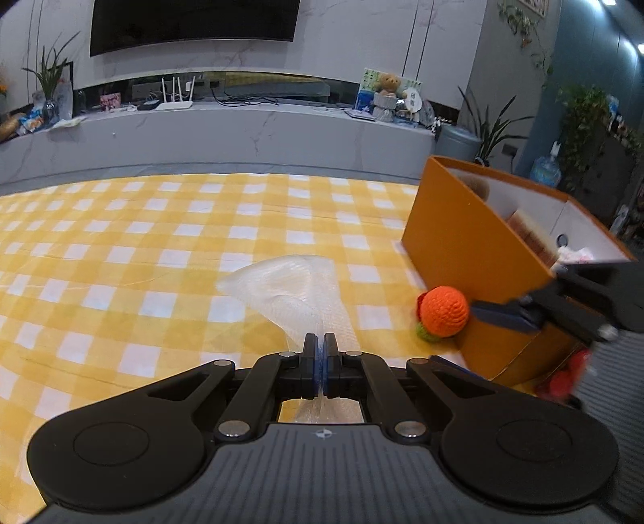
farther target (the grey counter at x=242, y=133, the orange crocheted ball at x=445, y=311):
the grey counter
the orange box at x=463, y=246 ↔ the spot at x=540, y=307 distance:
11.3 cm
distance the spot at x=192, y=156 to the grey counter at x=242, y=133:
29.6 cm
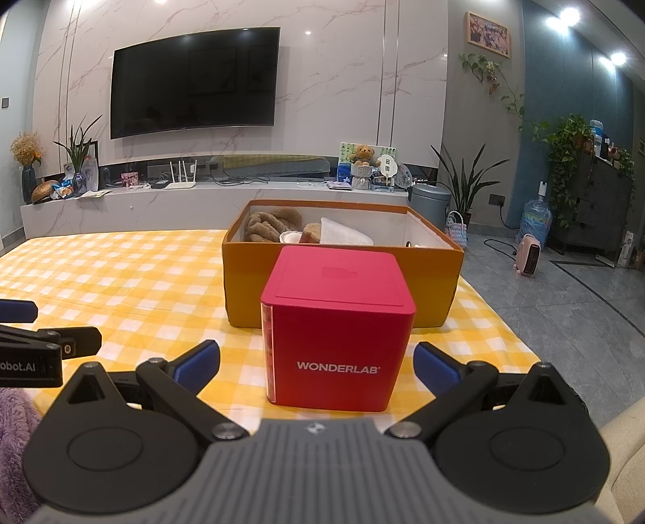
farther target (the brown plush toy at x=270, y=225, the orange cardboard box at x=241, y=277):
the brown plush toy
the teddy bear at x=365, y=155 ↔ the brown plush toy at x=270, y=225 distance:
151.3 cm
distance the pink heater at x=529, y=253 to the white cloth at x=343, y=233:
154.3 cm
